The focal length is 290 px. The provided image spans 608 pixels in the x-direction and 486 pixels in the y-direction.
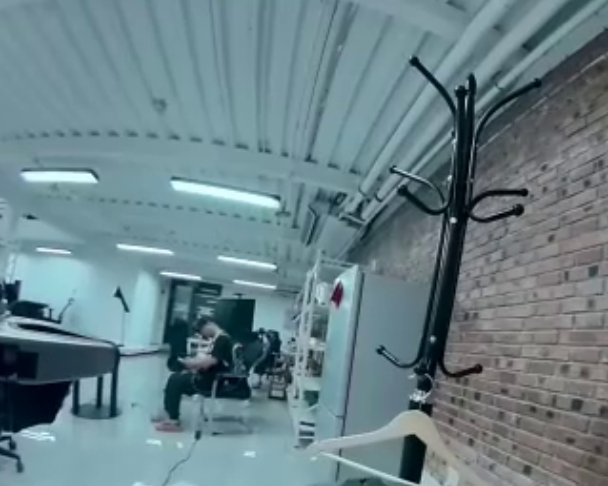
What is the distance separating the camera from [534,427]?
691 millimetres

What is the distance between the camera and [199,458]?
1.89m

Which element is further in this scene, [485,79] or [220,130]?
[220,130]

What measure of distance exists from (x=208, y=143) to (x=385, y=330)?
9.111 feet

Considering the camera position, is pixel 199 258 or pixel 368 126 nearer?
pixel 368 126

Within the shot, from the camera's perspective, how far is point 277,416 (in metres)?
3.38

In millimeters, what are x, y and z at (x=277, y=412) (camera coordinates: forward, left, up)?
(3542, 454, -2285)

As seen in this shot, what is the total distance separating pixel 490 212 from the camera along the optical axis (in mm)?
1412

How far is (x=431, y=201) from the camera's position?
2.23 metres

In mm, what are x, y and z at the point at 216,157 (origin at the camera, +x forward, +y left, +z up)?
(3224, 939, 932)

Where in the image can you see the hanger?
(384, 435)

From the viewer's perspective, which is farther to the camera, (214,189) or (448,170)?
(214,189)

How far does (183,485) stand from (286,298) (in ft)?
10.85

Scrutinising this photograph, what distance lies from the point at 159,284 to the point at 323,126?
370.5 centimetres

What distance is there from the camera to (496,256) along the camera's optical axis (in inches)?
49.66

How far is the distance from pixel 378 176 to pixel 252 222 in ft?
8.90

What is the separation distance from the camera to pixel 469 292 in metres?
1.39

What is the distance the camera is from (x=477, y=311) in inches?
50.38
